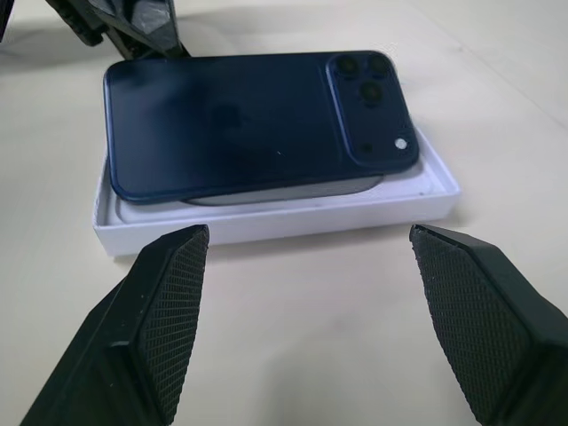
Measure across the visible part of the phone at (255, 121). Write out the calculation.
True size ~ 15.5 cm
Opposite edges: (107, 135), (407, 107)
Size in pixels = sqrt((407 - 107)**2 + (135 - 107)**2) = 301 px
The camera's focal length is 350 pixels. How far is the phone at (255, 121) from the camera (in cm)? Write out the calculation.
Depth = focal length * true size / size in pixels = 350 * 15.5 / 301 = 18.0 cm
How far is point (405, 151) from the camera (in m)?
0.184
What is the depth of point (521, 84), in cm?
27.1
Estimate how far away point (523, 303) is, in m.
0.061
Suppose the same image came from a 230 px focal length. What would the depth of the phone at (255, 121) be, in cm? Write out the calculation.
Depth = focal length * true size / size in pixels = 230 * 15.5 / 301 = 11.8 cm
